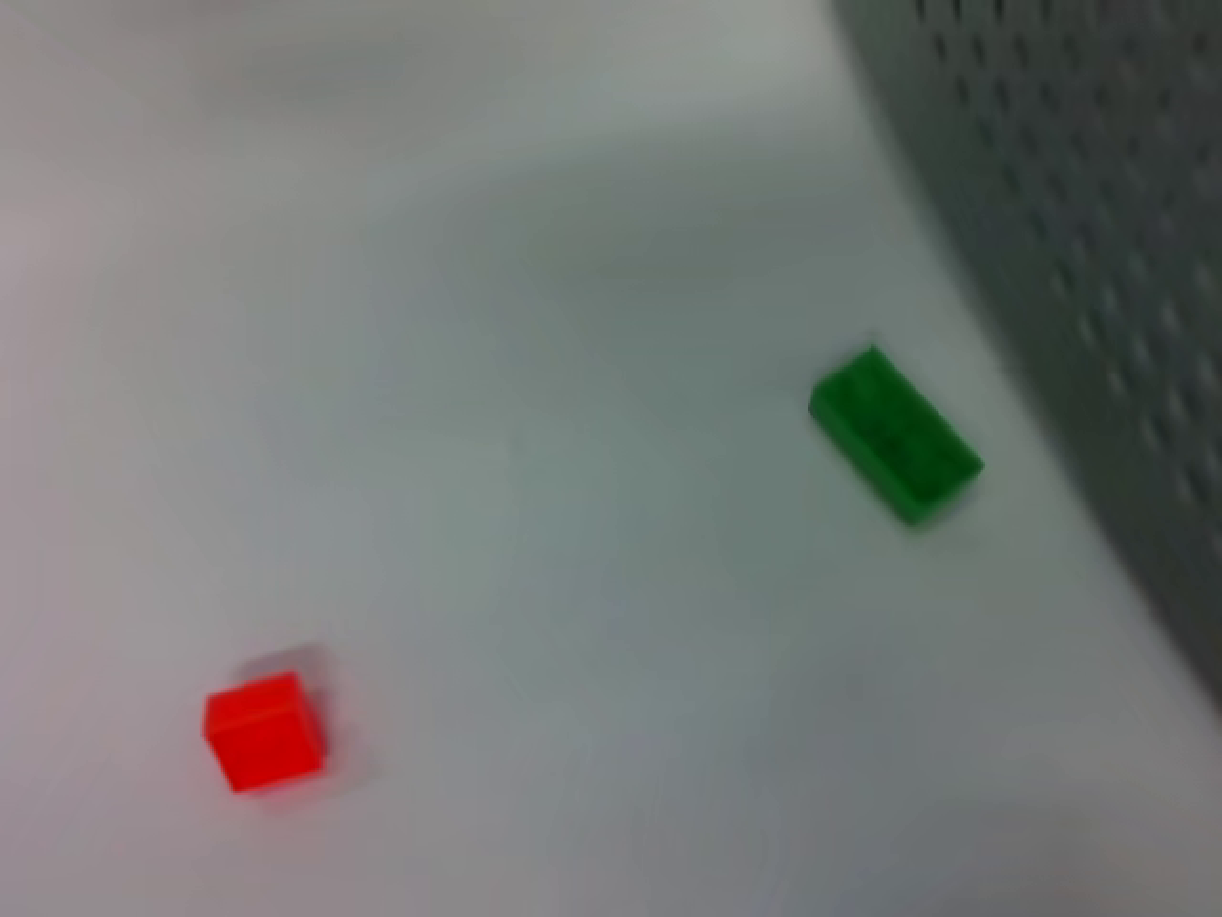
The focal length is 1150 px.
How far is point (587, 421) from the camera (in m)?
0.229
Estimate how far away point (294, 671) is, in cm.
21.0
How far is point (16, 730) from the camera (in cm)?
20.6
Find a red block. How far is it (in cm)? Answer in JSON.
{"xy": [266, 732], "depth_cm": 19.8}
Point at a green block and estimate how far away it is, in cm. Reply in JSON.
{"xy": [894, 432], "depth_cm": 22.2}
